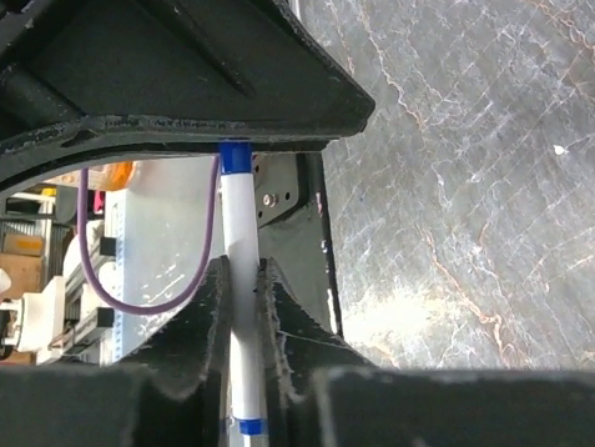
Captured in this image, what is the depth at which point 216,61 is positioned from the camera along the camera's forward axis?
132mm

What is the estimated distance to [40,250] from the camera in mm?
3420

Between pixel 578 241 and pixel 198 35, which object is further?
pixel 578 241

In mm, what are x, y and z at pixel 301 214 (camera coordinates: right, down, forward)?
(2, -7, 396)

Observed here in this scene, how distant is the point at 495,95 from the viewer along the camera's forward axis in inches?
10.56

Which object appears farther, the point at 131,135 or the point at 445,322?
the point at 445,322

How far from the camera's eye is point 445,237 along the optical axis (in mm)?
284

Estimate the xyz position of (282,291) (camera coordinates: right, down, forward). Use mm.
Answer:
(-3, 14, 116)

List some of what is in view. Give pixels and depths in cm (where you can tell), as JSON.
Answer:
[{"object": "cluttered workroom", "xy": [20, 262], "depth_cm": 327.0}, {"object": "purple cable", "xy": [207, 225]}]

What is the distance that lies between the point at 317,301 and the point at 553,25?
0.697 ft

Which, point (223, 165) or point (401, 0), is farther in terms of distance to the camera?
point (401, 0)

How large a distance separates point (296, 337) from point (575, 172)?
0.609 ft

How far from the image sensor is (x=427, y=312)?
0.289m

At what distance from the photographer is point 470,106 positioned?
0.918 ft

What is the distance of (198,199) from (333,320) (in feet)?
0.843

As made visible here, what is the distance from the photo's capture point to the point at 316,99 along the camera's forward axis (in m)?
0.147

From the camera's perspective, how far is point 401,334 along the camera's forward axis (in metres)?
0.303

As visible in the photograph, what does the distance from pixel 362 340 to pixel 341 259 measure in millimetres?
54
